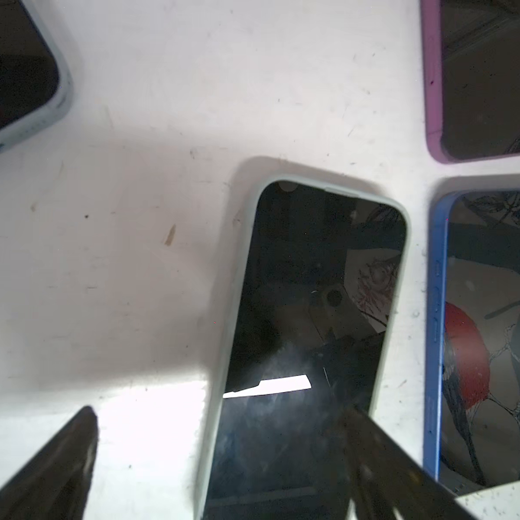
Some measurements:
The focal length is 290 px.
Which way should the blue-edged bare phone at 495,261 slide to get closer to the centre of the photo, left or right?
left
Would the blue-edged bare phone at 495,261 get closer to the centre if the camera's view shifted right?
yes
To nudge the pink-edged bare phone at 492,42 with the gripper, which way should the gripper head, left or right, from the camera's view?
right
